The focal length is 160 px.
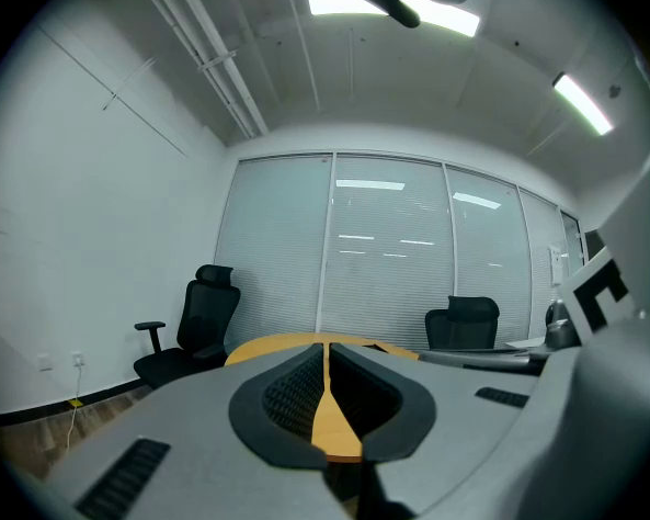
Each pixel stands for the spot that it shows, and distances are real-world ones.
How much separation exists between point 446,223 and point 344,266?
976 millimetres

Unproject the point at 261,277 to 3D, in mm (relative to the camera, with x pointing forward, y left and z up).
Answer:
(1335, 535, -141)

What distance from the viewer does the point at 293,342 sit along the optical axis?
2.872 feet

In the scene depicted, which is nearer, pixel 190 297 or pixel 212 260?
pixel 190 297

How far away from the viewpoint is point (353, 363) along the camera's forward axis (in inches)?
3.03

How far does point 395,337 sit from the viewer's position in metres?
1.122

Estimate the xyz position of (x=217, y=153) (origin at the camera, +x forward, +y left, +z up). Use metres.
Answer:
(1.490, 1.204, 1.210)

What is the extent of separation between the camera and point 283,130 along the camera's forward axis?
159.2 cm

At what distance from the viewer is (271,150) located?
1.546m

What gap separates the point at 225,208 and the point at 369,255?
4.768 ft

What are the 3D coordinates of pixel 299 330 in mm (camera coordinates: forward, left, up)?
(1211, 196, -549)

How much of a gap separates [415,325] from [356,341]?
19.96 inches

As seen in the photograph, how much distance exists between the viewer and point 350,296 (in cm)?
121.6

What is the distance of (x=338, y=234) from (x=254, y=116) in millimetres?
1574

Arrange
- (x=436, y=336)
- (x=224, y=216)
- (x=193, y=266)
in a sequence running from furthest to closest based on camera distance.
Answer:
(x=224, y=216)
(x=193, y=266)
(x=436, y=336)

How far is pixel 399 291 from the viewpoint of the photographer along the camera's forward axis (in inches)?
46.55

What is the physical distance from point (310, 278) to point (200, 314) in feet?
2.965

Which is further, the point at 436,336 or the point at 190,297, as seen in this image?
the point at 190,297

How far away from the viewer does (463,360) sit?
0.258 ft

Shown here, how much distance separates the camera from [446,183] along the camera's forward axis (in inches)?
50.53

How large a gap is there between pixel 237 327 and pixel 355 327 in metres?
1.007

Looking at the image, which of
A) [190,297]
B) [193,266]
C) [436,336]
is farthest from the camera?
[193,266]
